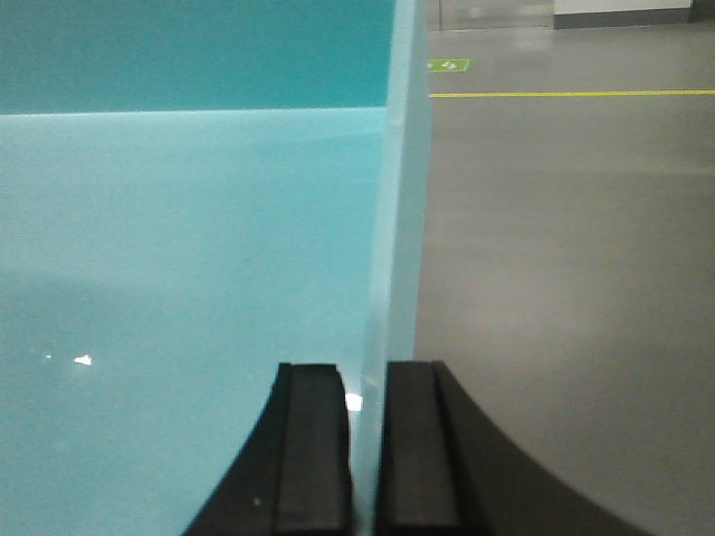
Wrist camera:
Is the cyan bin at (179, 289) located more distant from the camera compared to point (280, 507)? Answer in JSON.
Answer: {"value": true}
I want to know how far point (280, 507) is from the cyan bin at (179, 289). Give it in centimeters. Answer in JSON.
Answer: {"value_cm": 15.6}
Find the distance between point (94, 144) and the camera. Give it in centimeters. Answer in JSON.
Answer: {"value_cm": 24.5}
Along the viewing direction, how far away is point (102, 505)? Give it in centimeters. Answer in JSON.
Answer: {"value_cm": 18.5}
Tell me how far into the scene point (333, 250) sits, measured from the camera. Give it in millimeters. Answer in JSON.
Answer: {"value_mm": 215}
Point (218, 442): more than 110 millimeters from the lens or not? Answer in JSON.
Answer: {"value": true}
